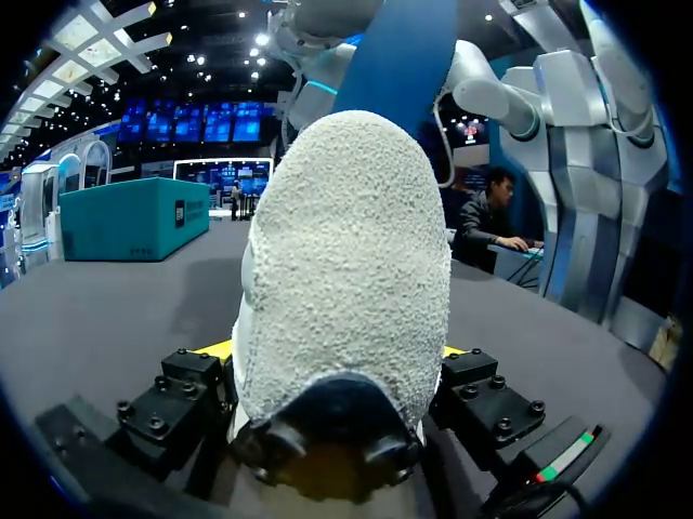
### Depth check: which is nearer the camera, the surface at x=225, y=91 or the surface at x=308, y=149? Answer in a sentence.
From the camera's viewpoint, the closer of the surface at x=225, y=91 and the surface at x=308, y=149 is the surface at x=308, y=149.

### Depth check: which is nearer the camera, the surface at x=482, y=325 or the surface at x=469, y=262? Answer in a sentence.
From the camera's viewpoint, the closer of the surface at x=482, y=325 and the surface at x=469, y=262 is the surface at x=482, y=325.

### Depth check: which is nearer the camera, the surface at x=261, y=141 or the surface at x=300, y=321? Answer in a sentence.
From the camera's viewpoint, the closer of the surface at x=261, y=141 and the surface at x=300, y=321 is the surface at x=300, y=321.

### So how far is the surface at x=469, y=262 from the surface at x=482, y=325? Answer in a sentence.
The straight-line distance between the surface at x=469, y=262 and the surface at x=482, y=325 is 1395 mm.

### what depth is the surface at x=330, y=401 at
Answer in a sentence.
The distance between the lens and the surface at x=330, y=401 is 46 mm.

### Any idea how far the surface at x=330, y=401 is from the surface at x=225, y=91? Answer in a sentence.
A string stretched from the surface at x=330, y=401 to the surface at x=225, y=91 would measure 6555 mm.

